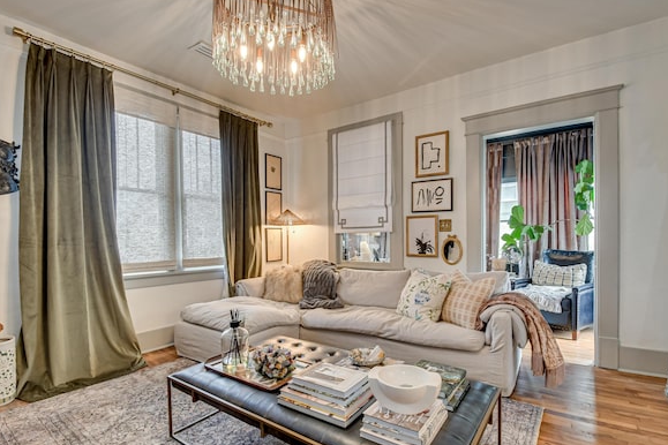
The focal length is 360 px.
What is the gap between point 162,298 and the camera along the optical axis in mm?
3675

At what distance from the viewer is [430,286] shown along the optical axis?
9.81 ft

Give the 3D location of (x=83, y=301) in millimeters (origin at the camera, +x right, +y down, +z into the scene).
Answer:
(-1997, 629, 2935)

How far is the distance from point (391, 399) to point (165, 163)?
133 inches

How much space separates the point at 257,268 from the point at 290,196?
1.22 meters

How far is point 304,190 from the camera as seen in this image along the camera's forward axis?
5.11m

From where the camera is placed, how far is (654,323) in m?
2.82

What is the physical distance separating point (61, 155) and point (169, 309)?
67.8 inches

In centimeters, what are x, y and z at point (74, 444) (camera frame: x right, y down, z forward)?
(-140, 120, 200)

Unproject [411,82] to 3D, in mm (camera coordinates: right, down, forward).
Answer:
(849, -1537, 3917)

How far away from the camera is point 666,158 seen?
278cm

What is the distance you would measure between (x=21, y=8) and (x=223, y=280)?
295 centimetres

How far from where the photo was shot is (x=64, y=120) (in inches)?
114

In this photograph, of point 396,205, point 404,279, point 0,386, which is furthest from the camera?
point 396,205

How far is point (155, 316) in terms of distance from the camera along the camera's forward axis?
361 cm

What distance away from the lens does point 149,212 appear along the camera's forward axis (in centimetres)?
361

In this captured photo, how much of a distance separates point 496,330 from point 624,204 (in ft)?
5.36

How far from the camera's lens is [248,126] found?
4.54 m

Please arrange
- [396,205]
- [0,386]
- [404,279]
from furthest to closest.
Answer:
[396,205], [404,279], [0,386]

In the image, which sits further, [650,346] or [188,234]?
[188,234]

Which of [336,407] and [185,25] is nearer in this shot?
[336,407]

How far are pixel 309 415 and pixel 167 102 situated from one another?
3434 mm
